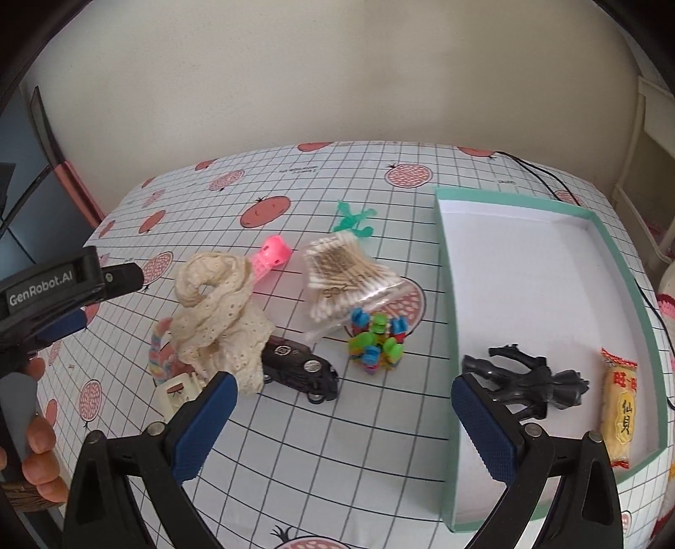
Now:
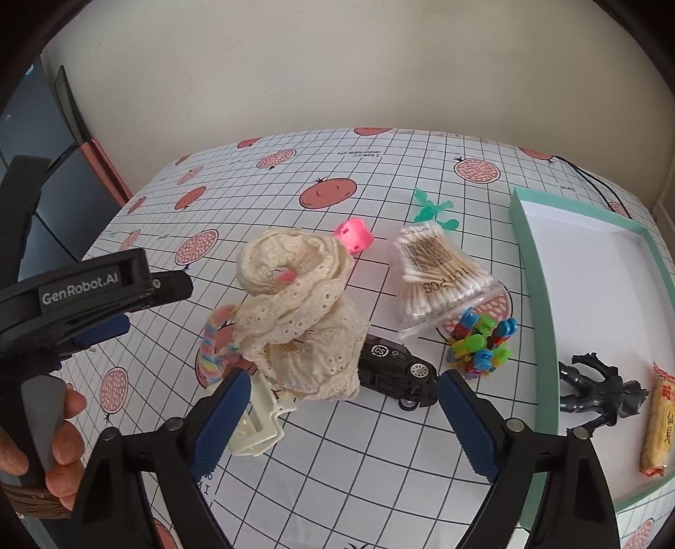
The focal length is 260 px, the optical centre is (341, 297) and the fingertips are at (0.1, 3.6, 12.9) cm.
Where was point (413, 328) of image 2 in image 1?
[317, 329]
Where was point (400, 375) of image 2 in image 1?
[299, 371]
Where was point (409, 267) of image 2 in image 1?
[313, 276]
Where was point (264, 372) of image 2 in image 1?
[198, 373]
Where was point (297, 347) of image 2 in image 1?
[216, 349]
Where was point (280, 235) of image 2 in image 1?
[204, 257]
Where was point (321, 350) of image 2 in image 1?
[228, 350]
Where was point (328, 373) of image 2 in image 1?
[234, 369]
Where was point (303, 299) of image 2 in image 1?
[213, 309]
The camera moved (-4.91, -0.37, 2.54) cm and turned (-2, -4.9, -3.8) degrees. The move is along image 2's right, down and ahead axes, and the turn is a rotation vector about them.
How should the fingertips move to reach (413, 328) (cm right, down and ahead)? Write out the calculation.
Match in image 1: (317, 329)
Lens distortion: small
Without the rotation = (317, 329) rotated by (2, 4.9, 3.8) degrees = (338, 319)
Shift in x = 338 - 413 = -75 px
Pixels from centre = 338 - 341 = -3 px
Depth = (focal length * move right - pixels from centre * move ahead) / shift = (260 * (-4.91) - (-3) * 2.54) / (-75) = (-1276.6 - (-7.62)) / (-75) = -1268.98 / (-75) = 16.9 cm
Right of the camera = (x - centre x) * depth / focal length = (413 - 341) * 16.9 / 260 = 4.7 cm
Down from the camera = (y - centre y) * depth / focal length = (328 - 297) * 16.9 / 260 = 2.0 cm
Offset = (right, down, depth) - fingertips = (4.7, 2.0, 16.9) - (0.1, 3.6, 12.9) = (4.6, -1.6, 4.0) cm
If I closed now, would that point be between the fingertips? no
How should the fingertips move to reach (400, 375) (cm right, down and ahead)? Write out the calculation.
Match in image 1: (299, 371)
Lens distortion: small
Without the rotation = (299, 371) rotated by (2, 4.9, 3.8) degrees = (317, 358)
Shift in x = 317 - 400 = -83 px
Pixels from centre = 317 - 341 = -24 px
Depth = (focal length * move right - pixels from centre * move ahead) / shift = (260 * (-4.91) - (-24) * 2.54) / (-83) = (-1276.6 - (-60.96)) / (-83) = -1215.64 / (-83) = 14.6 cm
Right of the camera ~ 3.5 cm
Down from the camera ~ 4.6 cm
Offset = (right, down, depth) - fingertips = (3.5, 4.6, 14.6) - (0.1, 3.6, 12.9) = (3.4, 1.0, 1.7) cm
If I closed now, would that point be between the fingertips? maybe
